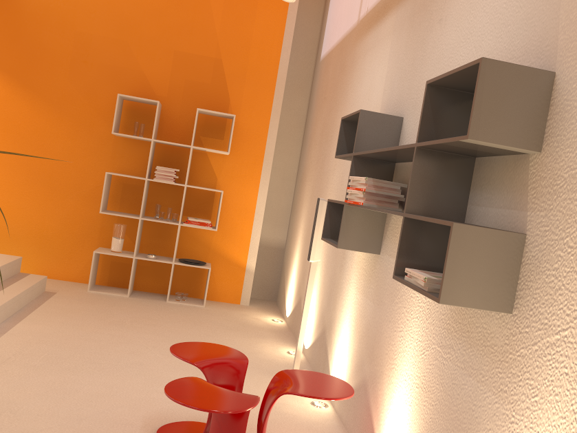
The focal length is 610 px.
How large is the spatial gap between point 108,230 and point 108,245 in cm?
15

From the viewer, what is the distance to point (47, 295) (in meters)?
5.69

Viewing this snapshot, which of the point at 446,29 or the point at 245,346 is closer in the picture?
the point at 446,29

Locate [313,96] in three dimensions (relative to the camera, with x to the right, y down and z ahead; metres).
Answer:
(0.28, -1.35, 6.82)

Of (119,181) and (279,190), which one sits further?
(279,190)

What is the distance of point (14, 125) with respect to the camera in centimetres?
631

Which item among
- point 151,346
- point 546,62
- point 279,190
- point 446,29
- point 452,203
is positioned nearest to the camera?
point 546,62

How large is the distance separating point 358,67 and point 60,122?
334 cm

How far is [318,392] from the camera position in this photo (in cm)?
278

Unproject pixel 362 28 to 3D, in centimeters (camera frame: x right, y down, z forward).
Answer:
(59, -149, 485)

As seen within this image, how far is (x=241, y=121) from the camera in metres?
6.62

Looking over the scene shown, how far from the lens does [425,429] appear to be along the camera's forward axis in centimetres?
250

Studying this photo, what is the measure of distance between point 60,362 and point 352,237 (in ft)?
6.79

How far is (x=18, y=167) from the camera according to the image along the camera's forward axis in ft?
20.8

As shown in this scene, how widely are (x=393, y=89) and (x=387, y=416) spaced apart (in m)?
1.91

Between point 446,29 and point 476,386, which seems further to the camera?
point 446,29

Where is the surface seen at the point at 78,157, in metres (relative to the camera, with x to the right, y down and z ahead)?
(-2.21, -0.61, 6.41)

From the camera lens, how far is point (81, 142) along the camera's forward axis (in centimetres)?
641

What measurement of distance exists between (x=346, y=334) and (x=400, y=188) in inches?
43.8

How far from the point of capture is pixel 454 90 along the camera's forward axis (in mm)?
2395

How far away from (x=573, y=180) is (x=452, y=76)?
617 millimetres

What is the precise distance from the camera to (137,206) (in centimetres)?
653

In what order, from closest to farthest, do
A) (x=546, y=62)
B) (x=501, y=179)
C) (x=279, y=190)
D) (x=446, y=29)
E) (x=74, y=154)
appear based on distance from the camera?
1. (x=546, y=62)
2. (x=501, y=179)
3. (x=446, y=29)
4. (x=74, y=154)
5. (x=279, y=190)
